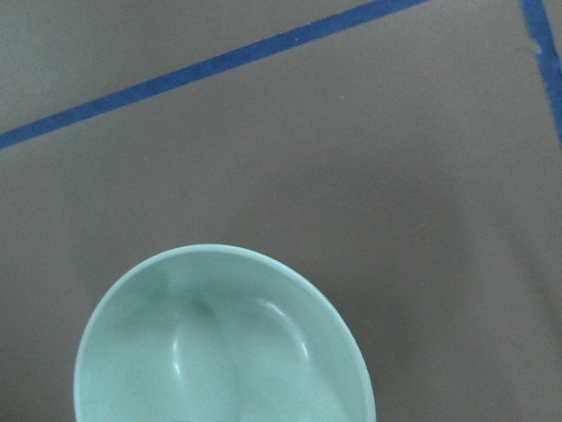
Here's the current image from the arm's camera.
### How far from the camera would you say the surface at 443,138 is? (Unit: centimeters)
Estimated at 20.5 centimeters.

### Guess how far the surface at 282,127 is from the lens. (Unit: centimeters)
It's 22.5 centimeters away.

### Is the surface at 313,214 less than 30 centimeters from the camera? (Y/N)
Y.

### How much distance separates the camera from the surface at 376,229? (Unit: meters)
I'd estimate 0.212 meters.

